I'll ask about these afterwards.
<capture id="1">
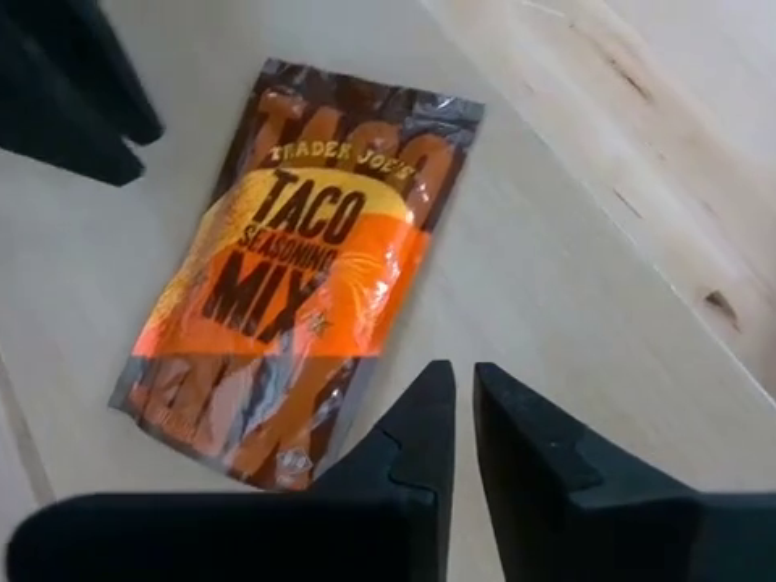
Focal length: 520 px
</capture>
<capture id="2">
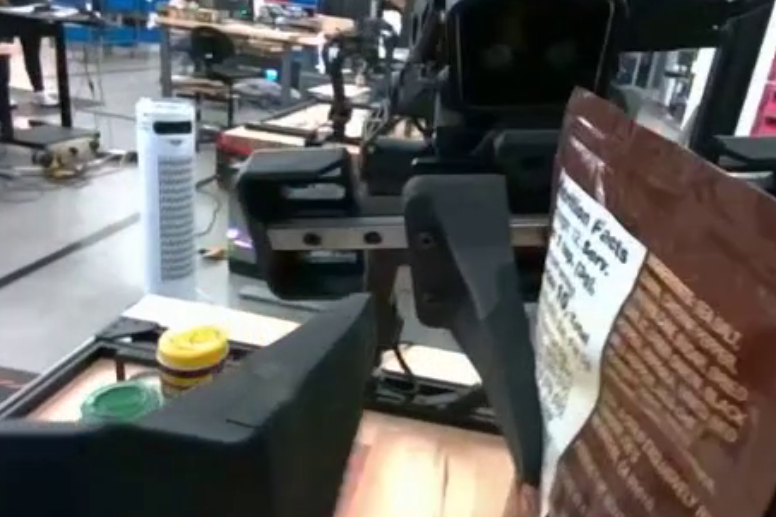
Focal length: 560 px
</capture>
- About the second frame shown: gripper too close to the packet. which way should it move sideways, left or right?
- left
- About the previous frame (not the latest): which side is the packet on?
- left
